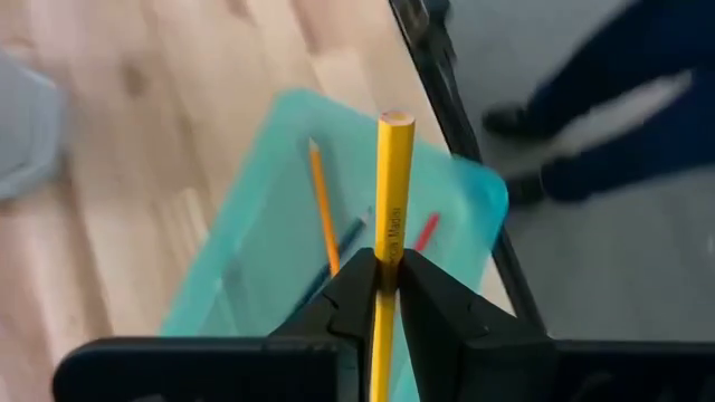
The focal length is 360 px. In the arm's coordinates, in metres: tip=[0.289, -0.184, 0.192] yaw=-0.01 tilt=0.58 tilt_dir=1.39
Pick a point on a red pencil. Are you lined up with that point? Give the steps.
Red pencil: at (426, 232)
Spot straight below the gripper: (345, 279)
Error right in the image ~ 0.072 m
Error up in the image ~ 0.041 m
Image right, in the arm's axes = (cos(yaw), sin(yaw)) = (cos(-0.01), sin(-0.01)) = (1.000, -0.010)
Image up, in the arm's axes = (-sin(yaw), cos(yaw)) = (0.010, 1.000)
Move = error right * image right + error up * image up = 0.072 * (1.000, -0.010) + 0.041 * (0.010, 1.000) = (0.072, 0.040) m
Goal = tip + move = (0.289, -0.184) + (0.072, 0.040) = (0.361, -0.144) m
Distance to move = sqrt(0.072**2 + 0.040**2) = 0.082 m
Lined up (within 0.02 m)? 0.082 >= 0.02, so no
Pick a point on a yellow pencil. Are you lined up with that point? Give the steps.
Yellow pencil: at (392, 183)
Spot straight below the gripper: (345, 279)
Error right in the image ~ -0.005 m, after correcting for the viewing angle (in raw pixels, the point is right of the landing spot)
Error up in the image ~ 0.019 m
Image right, in the arm's axes = (cos(yaw), sin(yaw)) = (cos(-0.01), sin(-0.01)) = (1.000, -0.010)
Image up, in the arm's axes = (-sin(yaw), cos(yaw)) = (0.010, 1.000)
Move = error right * image right + error up * image up = -0.005 * (1.000, -0.010) + 0.019 * (0.010, 1.000) = (-0.005, 0.019) m
Goal = tip + move = (0.289, -0.184) + (-0.005, 0.019) = (0.284, -0.165) m
Distance to move = sqrt((-0.005)**2 + 0.019**2) = 0.01965 m
Lined up (within 0.02 m)? 0.01965 < 0.02, so yes
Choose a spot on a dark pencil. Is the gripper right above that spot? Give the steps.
Dark pencil: at (342, 250)
Spot straight below the gripper: (345, 279)
Error right in the image ~ -0.003 m
Error up in the image ~ 0.024 m
Image right, in the arm's axes = (cos(yaw), sin(yaw)) = (cos(-0.01), sin(-0.01)) = (1.000, -0.010)
Image up, in the arm's axes = (-sin(yaw), cos(yaw)) = (0.010, 1.000)
Move = error right * image right + error up * image up = -0.003 * (1.000, -0.010) + 0.024 * (0.010, 1.000) = (-0.003, 0.024) m
Goal = tip + move = (0.289, -0.184) + (-0.003, 0.024) = (0.286, -0.160) m
Distance to move = sqrt((-0.003)**2 + 0.024**2) = 0.024 m
Lined up (within 0.02 m)? 0.024 >= 0.02, so no
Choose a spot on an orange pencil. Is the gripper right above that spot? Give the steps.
Orange pencil: at (324, 212)
Spot straight below the gripper: (345, 279)
Error right in the image ~ -0.020 m
Error up in the image ~ 0.056 m
Image right, in the arm's axes = (cos(yaw), sin(yaw)) = (cos(-0.01), sin(-0.01)) = (1.000, -0.010)
Image up, in the arm's axes = (-sin(yaw), cos(yaw)) = (0.010, 1.000)
Move = error right * image right + error up * image up = -0.020 * (1.000, -0.010) + 0.056 * (0.010, 1.000) = (-0.019, 0.056) m
Goal = tip + move = (0.289, -0.184) + (-0.019, 0.056) = (0.270, -0.128) m
Distance to move = sqrt((-0.019)**2 + 0.056**2) = 0.059 m
Lined up (within 0.02 m)? 0.059 >= 0.02, so no
